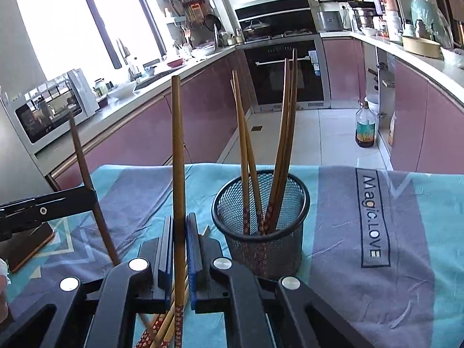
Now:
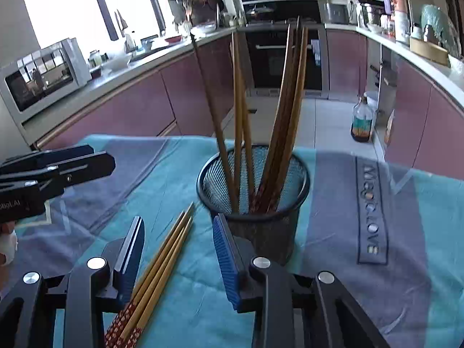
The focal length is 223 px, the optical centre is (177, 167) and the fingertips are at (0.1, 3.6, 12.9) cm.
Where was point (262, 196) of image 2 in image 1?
[270, 216]
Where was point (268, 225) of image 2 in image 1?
[275, 242]
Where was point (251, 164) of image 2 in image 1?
[257, 188]
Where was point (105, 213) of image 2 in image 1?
[126, 239]
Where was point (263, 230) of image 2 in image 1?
[271, 247]
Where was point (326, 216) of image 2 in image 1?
[330, 227]
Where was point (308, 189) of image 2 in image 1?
[308, 206]
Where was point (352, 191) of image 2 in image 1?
[354, 201]
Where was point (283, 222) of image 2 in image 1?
[288, 238]
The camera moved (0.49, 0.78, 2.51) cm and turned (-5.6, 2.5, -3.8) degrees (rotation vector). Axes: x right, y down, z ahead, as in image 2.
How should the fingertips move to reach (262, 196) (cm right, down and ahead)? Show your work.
Match in image 1: (270, 216)
Lens distortion: small
With the camera's turn undone = (270, 216) rotated by (5.6, -2.5, 3.8) degrees = (255, 198)
Parallax in x = 255 - 262 = -7 px, too small to triangulate
Depth ≈ 17.3 cm
Right of the camera ≈ 7.0 cm
Down from the camera ≈ 2.3 cm
Offset = (right, down, depth) - fingertips = (7.0, 2.3, 17.3) - (0.1, 3.6, 12.9) = (6.9, -1.3, 4.4) cm
Between the fingers? no
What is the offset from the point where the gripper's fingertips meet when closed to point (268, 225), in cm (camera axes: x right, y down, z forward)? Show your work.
Match in image 1: (275, 242)
Lens distortion: too large to triangulate
Depth ≈ 12.9 cm
Right of the camera ≈ 5.7 cm
Down from the camera ≈ 3.6 cm
Offset = (right, down, depth) - fingertips = (5.7, 3.6, 12.9) - (0.1, 3.6, 12.9) = (5.6, 0.0, 0.0) cm
Between the fingers? no
